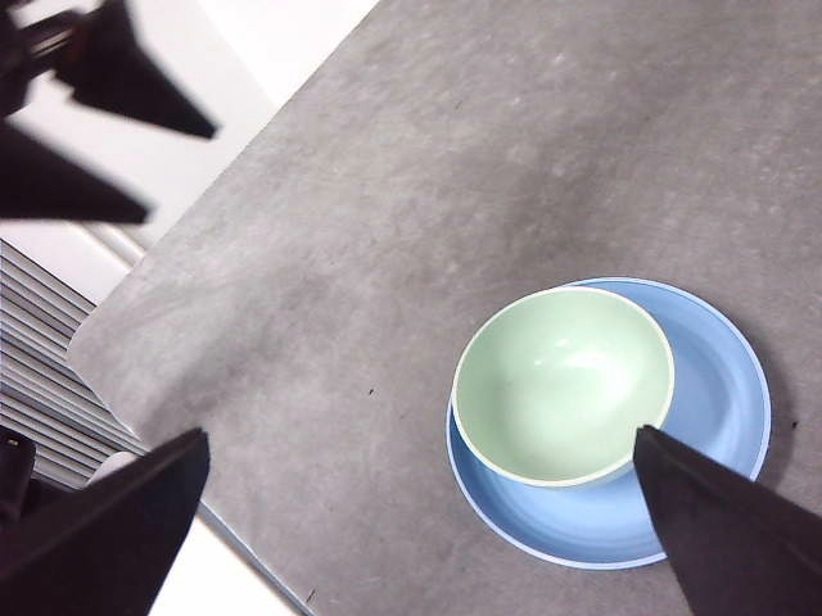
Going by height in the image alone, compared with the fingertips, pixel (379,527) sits lower.
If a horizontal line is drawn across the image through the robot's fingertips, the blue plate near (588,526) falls below it.
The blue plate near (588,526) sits 14in from the camera.
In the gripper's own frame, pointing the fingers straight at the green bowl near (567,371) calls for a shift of 4in to the right and 5in down.
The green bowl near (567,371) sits 12in from the gripper's fingertips.
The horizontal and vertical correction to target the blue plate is 4in to the right and 7in down.
